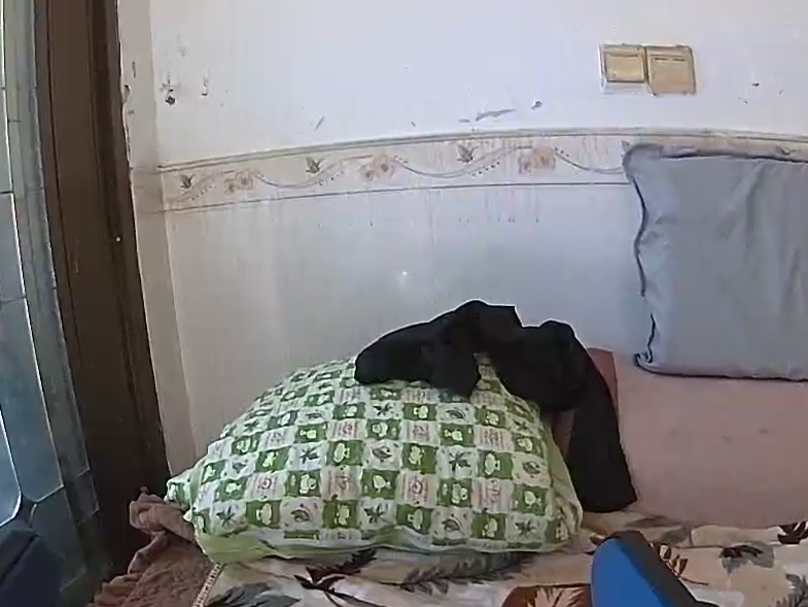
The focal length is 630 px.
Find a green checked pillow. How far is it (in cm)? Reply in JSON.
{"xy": [331, 461], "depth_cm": 78.6}
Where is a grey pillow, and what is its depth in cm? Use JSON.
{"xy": [777, 270], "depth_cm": 80.3}
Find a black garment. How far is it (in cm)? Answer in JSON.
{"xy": [542, 363], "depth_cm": 87.5}
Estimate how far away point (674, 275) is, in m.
0.878
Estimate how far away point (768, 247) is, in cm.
80.7
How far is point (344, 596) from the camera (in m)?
0.736
